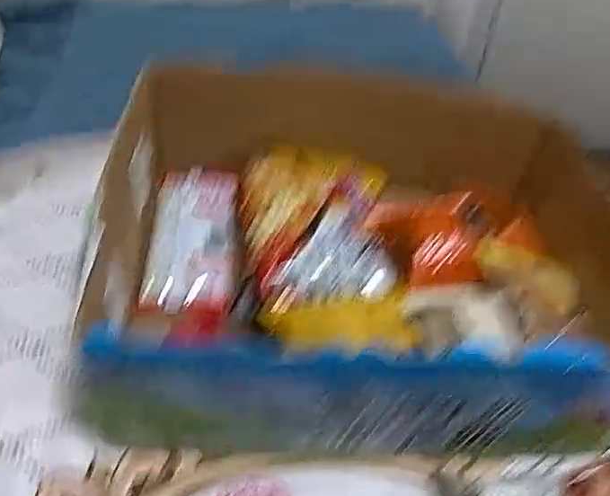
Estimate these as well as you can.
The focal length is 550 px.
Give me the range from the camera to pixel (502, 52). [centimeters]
Around 193.1 cm
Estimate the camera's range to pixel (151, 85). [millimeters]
Around 384 mm
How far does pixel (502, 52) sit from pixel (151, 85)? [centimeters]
Around 189.0 cm
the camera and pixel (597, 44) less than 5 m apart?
Yes
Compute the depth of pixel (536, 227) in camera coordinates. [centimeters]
Around 46.2 cm
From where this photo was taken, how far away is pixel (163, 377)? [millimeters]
Around 216 mm
